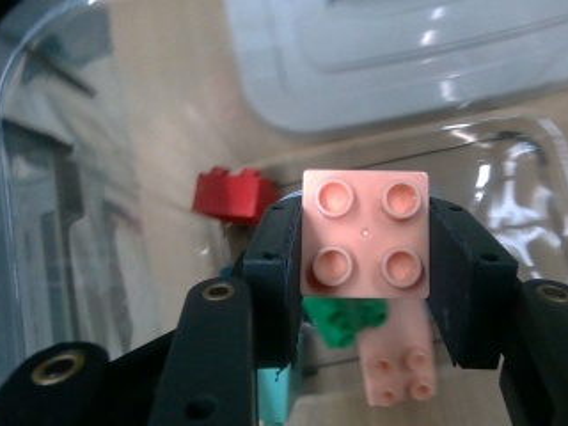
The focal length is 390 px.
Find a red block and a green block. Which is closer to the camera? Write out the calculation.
Red block: at (231, 194), depth ≈ 17.9 cm
Green block: at (345, 322), depth ≈ 15.6 cm
Depths: 15.6 < 17.9
Closer to the camera: green block
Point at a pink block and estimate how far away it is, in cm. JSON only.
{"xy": [366, 233], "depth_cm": 10.5}
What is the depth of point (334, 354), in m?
0.201
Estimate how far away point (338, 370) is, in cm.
20.0
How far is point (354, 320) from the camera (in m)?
0.159
